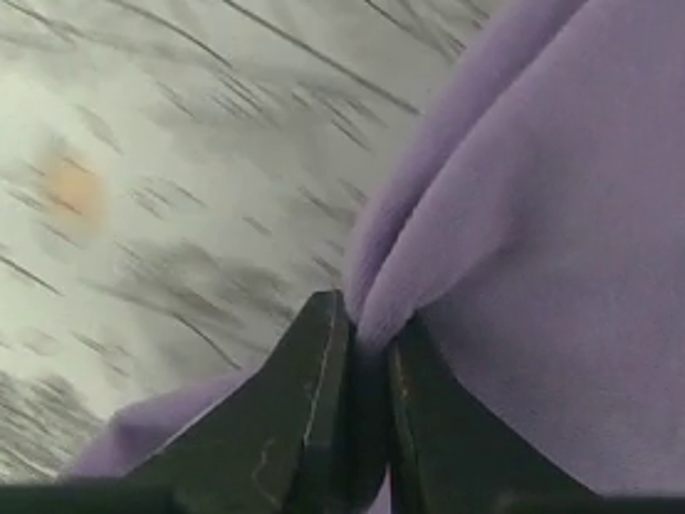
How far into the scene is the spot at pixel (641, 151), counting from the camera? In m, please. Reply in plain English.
From the lens, the spot at pixel (641, 151) is about 0.128 m away.
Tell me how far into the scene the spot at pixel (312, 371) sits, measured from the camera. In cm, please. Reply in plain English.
From the lens, the spot at pixel (312, 371) is about 11.2 cm away.
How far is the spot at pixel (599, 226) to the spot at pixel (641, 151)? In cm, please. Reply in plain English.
The estimated distance from the spot at pixel (641, 151) to the spot at pixel (599, 226) is 1.2 cm.
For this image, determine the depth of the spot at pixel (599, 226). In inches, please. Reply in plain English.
The camera sees the spot at pixel (599, 226) at a depth of 5.3 in.
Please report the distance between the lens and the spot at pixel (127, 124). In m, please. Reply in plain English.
The distance between the lens and the spot at pixel (127, 124) is 0.172 m.
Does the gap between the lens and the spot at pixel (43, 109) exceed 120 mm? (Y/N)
Y.
